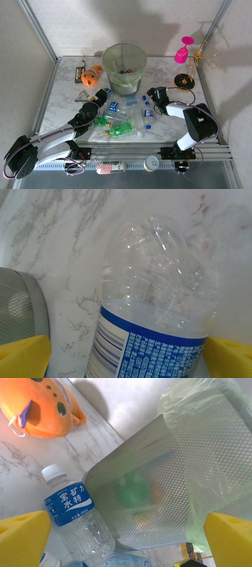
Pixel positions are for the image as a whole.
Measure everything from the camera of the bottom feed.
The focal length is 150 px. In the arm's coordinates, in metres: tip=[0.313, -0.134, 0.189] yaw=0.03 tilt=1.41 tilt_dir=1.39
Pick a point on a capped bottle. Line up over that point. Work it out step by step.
Capped bottle: pixel (74, 512)
Spot straight below the gripper: (5, 565)
Offset right in the image ≈ 0.035 m
Offset up in the image ≈ 0.065 m
Image right, in the arm's axes = (cos(yaw), sin(yaw)) = (cos(0.03), sin(0.03)) = (1.000, 0.030)
Image up, in the arm's axes = (-sin(yaw), cos(yaw)) = (-0.030, 1.000)
Move = offset right · image right + offset up · image up = 0.035 · (1.000, 0.030) + 0.065 · (-0.030, 1.000) = (0.033, 0.066) m
New position = tip + move = (0.313, -0.134) + (0.033, 0.066) = (0.346, -0.068) m
Distance to move = √(0.033² + 0.066²) = 0.074 m
Lined up already (within 0.02 m)? 0.074 ≥ 0.02, so no
